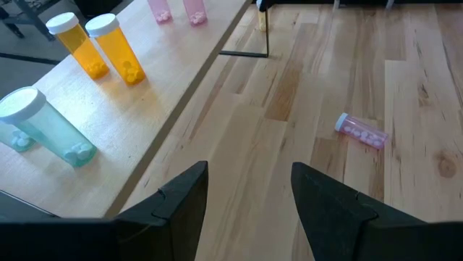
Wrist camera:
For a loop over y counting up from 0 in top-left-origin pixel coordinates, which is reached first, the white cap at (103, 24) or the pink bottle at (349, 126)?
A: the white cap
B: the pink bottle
A: the white cap

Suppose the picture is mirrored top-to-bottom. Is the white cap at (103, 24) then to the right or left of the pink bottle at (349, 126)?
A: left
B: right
A: left

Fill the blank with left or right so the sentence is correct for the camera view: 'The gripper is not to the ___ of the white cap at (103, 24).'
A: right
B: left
B: left

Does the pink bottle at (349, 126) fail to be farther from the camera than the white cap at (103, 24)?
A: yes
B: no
B: no

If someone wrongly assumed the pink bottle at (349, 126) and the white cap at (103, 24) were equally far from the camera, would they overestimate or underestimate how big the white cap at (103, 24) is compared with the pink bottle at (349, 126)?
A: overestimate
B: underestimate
A: overestimate

